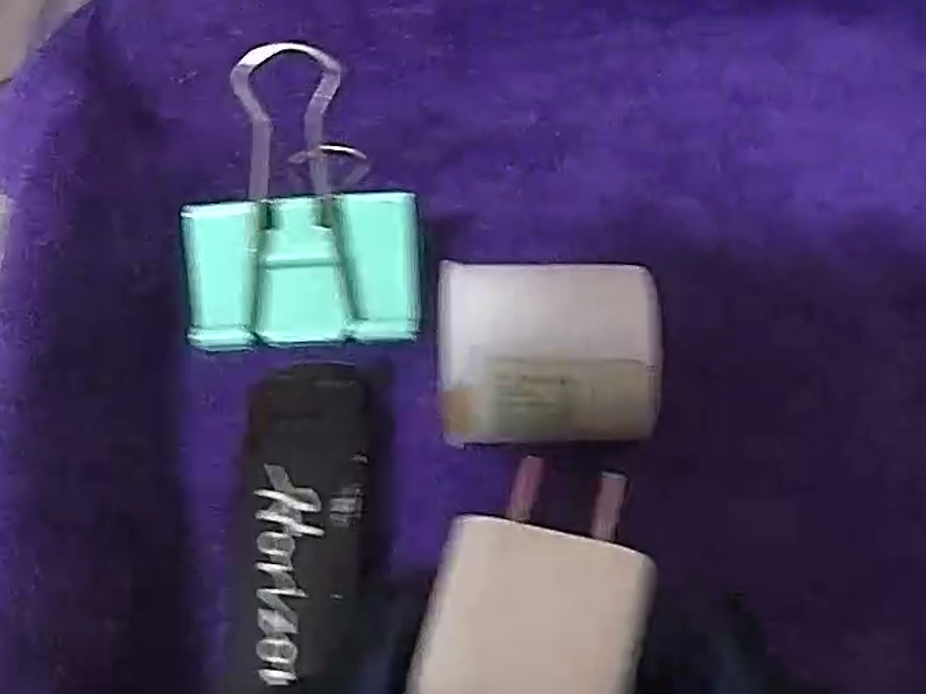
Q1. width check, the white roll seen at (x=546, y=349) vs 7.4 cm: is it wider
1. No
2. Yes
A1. 1

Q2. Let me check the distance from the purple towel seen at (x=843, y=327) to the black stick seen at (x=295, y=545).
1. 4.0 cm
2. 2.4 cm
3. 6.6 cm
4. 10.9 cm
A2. 4

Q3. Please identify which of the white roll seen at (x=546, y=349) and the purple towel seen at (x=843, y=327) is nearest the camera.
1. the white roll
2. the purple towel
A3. 1

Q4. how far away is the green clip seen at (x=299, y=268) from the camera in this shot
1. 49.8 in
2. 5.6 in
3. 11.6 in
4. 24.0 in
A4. 2

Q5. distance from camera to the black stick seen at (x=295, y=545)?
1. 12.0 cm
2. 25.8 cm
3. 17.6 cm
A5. 1

